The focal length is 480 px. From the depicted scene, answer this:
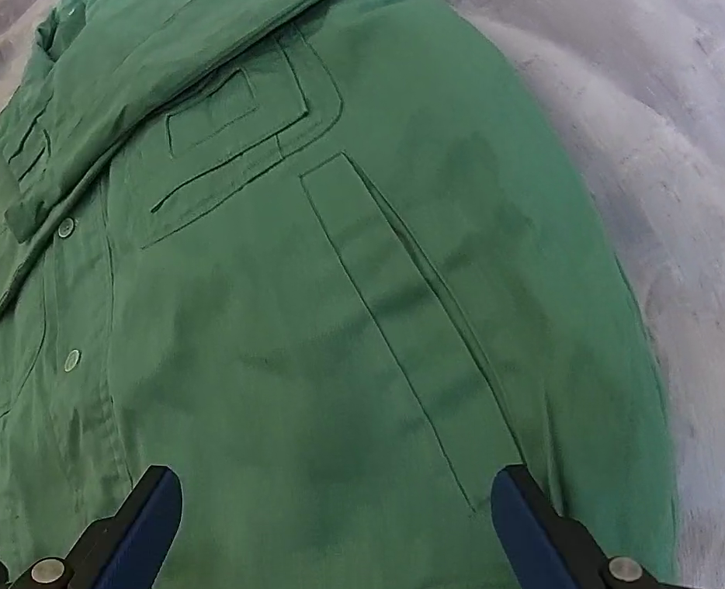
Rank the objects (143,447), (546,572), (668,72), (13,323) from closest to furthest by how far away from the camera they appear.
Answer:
(546,572) < (668,72) < (143,447) < (13,323)

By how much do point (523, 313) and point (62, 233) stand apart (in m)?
0.29

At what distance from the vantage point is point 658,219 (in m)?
0.12

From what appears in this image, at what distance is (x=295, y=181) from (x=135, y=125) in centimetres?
13.8

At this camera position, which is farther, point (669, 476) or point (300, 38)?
point (300, 38)

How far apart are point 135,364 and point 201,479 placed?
66 millimetres

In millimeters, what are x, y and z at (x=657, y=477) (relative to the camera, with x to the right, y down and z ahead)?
(77, 44, 100)

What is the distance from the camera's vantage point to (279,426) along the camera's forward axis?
0.530 feet

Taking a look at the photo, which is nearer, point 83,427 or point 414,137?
point 414,137

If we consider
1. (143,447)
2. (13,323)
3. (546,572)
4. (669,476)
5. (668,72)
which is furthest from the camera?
(13,323)

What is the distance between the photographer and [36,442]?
0.24 meters

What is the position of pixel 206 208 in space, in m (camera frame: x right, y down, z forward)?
(-0.067, -0.039, 0.202)

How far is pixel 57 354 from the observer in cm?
24.9

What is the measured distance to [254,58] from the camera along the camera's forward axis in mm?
217

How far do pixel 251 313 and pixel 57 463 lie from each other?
0.550ft

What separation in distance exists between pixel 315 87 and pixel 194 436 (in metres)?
0.15

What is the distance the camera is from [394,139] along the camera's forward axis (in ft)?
0.54

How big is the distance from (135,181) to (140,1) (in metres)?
0.16

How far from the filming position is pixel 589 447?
113mm

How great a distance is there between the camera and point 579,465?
0.369ft

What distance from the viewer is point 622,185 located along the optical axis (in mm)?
131

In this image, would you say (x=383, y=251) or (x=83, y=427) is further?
(x=83, y=427)

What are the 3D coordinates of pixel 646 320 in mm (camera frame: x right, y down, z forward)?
(81, 5, 121)
